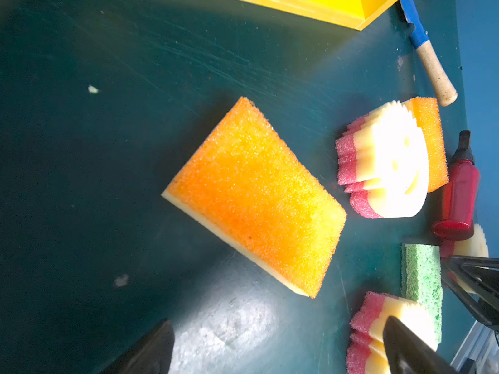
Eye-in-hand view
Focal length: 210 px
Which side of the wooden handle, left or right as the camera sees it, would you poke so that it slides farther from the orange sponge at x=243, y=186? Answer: Left
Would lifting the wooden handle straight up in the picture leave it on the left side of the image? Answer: No
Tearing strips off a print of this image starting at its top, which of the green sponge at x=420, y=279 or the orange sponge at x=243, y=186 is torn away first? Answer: The orange sponge
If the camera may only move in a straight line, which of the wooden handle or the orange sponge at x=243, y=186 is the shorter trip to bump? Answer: The orange sponge
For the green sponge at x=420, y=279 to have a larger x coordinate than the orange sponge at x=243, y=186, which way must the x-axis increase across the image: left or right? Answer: Right
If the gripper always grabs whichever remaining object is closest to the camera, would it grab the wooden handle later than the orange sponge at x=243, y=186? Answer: Yes
